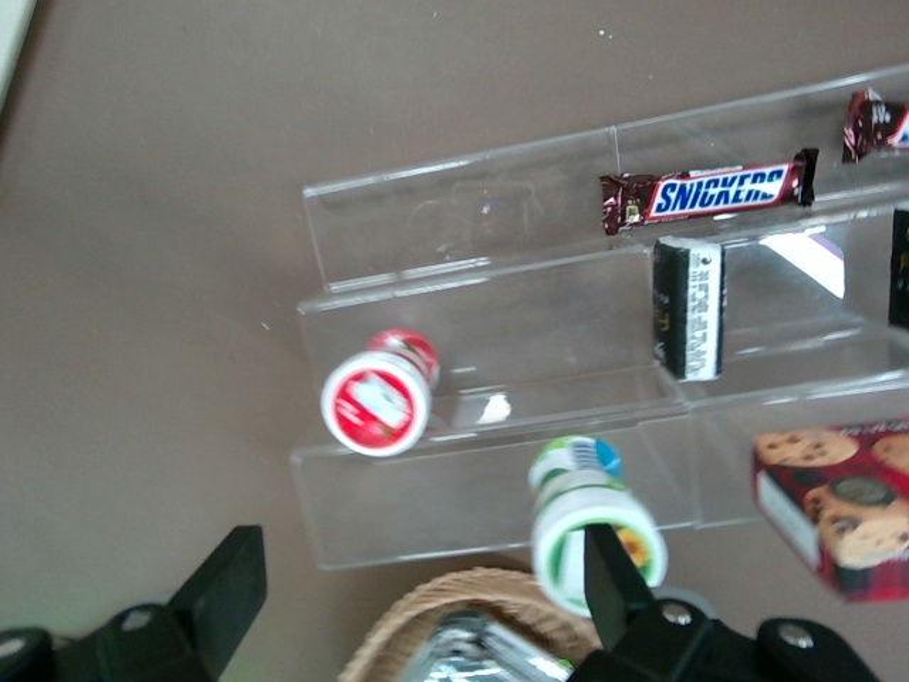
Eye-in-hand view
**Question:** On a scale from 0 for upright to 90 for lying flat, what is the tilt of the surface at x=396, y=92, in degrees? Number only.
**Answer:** 90

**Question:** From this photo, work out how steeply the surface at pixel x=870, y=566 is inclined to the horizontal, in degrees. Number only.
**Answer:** 3

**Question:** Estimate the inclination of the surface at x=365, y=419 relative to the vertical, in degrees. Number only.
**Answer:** 88

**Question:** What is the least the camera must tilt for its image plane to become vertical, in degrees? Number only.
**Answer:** 76

